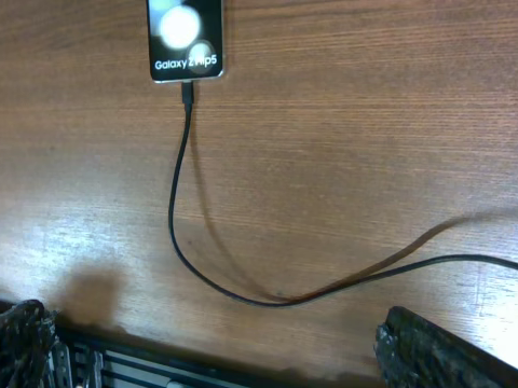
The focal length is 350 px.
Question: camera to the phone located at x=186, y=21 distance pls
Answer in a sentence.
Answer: The camera is 29.6 cm from the phone located at x=186, y=21.

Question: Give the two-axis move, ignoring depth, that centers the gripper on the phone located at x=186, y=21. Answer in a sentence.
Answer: Shift 2.9 cm left and 8.1 cm up.

